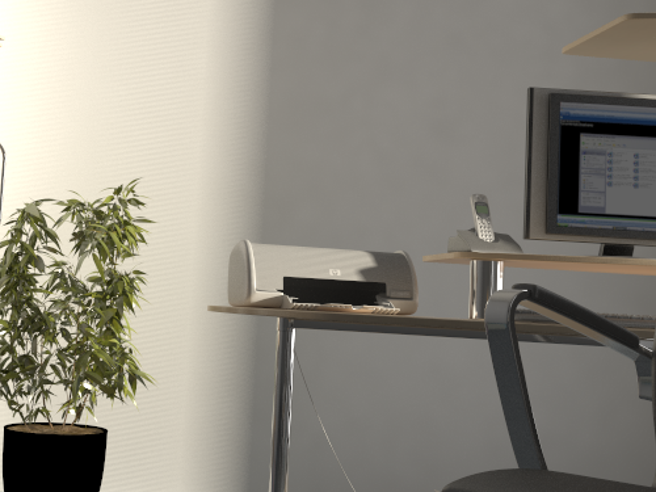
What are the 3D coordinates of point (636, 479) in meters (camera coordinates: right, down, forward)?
(1.17, 0.89, 4.59)

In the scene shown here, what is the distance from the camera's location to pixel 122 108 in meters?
4.27

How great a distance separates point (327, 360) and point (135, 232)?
89 cm

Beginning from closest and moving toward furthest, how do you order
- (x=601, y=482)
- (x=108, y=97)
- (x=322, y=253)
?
(x=601, y=482) → (x=322, y=253) → (x=108, y=97)

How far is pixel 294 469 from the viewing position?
4336 millimetres

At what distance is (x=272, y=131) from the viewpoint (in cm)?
437

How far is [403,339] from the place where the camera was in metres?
4.43

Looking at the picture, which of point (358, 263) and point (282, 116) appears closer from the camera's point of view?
point (358, 263)

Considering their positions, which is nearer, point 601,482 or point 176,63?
point 601,482

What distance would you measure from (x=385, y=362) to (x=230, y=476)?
28.0 inches

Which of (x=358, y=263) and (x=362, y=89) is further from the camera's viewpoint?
(x=362, y=89)

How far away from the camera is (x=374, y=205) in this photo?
443 cm

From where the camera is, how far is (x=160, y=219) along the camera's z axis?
4278 mm

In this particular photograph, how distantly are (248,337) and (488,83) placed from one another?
1355 millimetres

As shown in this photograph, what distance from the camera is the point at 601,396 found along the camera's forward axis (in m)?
4.58

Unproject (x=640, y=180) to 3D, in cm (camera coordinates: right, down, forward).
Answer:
(76, -16, 290)

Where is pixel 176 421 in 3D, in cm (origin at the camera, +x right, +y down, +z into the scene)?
(-55, 64, 426)

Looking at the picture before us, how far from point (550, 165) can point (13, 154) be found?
7.04 ft

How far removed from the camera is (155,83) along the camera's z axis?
429cm

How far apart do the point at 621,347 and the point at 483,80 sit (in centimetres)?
287

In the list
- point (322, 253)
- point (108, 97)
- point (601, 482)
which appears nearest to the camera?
point (601, 482)

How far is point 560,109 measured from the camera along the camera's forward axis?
288 centimetres

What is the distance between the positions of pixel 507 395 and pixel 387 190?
2878mm
